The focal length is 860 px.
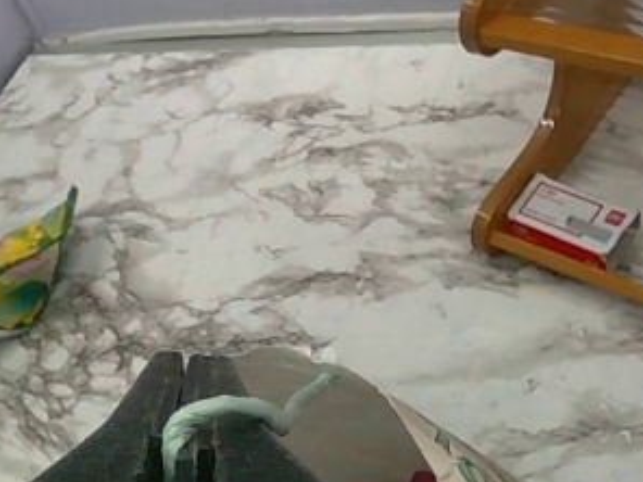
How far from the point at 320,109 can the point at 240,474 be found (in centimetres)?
64.2

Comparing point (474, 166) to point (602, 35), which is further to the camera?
point (474, 166)

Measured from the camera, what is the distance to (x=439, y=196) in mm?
615

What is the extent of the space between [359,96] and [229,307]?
0.696 feet

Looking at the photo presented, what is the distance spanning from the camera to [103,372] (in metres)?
0.622

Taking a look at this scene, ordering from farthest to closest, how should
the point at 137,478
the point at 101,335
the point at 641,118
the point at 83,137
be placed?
the point at 83,137
the point at 101,335
the point at 641,118
the point at 137,478

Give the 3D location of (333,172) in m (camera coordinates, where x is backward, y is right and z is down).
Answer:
(-0.667, 0.008, -0.052)

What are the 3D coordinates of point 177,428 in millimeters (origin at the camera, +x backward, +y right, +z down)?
(-104, -18, 23)

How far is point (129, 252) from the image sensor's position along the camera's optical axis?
0.690 m

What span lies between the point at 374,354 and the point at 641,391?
0.157 meters

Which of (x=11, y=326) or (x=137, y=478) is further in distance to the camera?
(x=11, y=326)

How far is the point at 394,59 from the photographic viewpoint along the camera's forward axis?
0.722m

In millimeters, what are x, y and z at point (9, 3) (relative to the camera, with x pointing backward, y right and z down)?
(-954, -358, -273)

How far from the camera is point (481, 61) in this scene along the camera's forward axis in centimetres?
68.5

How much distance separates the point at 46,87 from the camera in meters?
0.893

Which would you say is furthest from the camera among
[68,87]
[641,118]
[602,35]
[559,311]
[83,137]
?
[68,87]

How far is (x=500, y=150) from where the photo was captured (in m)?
0.622

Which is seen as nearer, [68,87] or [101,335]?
[101,335]

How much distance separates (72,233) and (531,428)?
0.428 m

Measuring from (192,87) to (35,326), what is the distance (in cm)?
27.0

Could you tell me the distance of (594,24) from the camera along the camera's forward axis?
44.4 centimetres

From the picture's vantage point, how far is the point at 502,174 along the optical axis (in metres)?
0.554

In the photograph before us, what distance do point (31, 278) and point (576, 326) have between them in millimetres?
405
